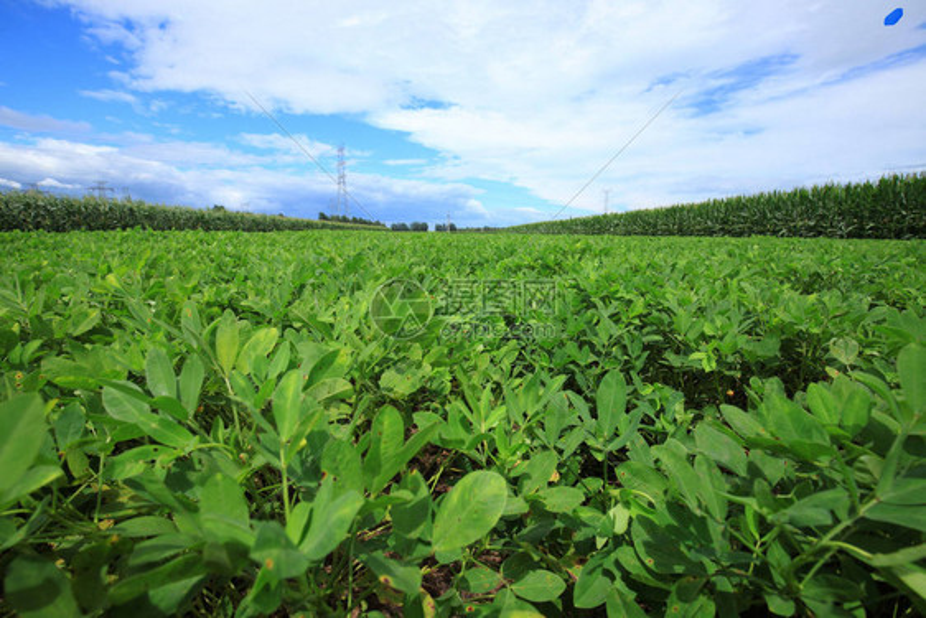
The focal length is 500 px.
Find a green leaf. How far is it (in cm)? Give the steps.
Position in the image: (157, 579)
Edge pixels: (109, 597), (201, 561)
Apparent size = √((201 − 109)² + (597 − 561)²) = 99 px
True size ≈ 5.0 cm
Depth = focal length × true size ÷ apparent size = 500 × 5.0 ÷ 99 = 25.3 cm
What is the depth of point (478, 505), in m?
0.304
